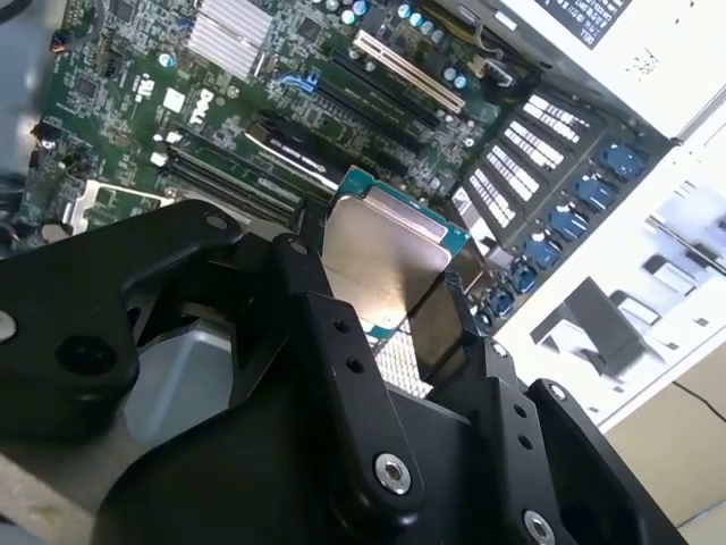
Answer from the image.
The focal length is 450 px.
### In terms of depth, which comes first from the camera: pixel (231, 324) or pixel (121, 16)? Answer in JSON.
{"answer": "pixel (231, 324)"}

### What depth would a depth sensor at the camera report for pixel (600, 269)? Use millimeters. Answer in JSON.
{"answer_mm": 431}

### How far are pixel (558, 409) and pixel (457, 357) from each other? Use millimeters. Answer in JSON.
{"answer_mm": 28}

### Report the point-to-point distance between pixel (253, 45) and pixel (231, 324). Use millimeters. Answer in JSON.
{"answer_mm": 251}

### Pixel (513, 298) vs pixel (558, 409), which is nearer the lens? Answer in JSON.
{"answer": "pixel (558, 409)"}

### Which is nearest the camera out of pixel (457, 357) and pixel (253, 45)? Answer in JSON.
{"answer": "pixel (457, 357)"}

